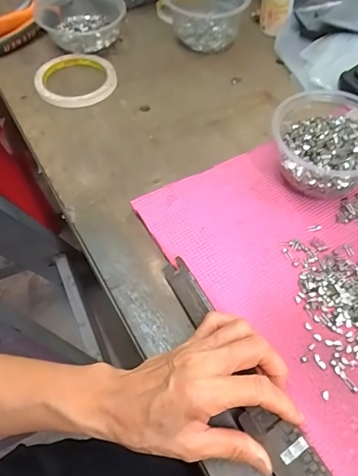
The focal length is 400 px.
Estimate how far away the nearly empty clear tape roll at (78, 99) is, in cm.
51.0
